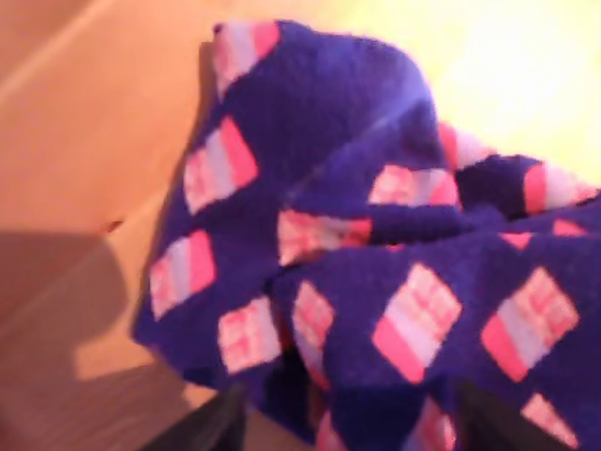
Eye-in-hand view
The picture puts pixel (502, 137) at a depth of 18.4 cm.
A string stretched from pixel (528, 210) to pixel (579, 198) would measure 1.4 cm.
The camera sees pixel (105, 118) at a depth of 18.2 cm.
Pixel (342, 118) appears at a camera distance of 16.4 cm.
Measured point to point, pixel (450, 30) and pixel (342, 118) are 4.4 cm apart.
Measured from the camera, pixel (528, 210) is 17.5 cm away.
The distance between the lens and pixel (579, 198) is 17.4 cm.
